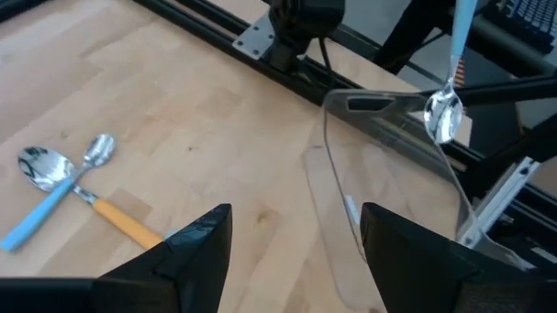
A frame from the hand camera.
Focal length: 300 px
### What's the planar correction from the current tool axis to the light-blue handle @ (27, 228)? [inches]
9.9 to the left, 4.1 down

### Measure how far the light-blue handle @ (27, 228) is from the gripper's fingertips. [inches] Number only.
12.5

